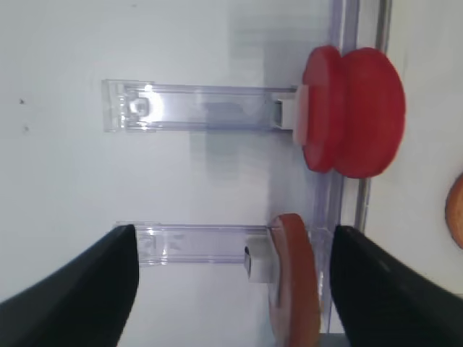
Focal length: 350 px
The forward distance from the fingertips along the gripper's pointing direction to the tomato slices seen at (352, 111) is 4 in.
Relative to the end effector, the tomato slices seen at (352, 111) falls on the right.
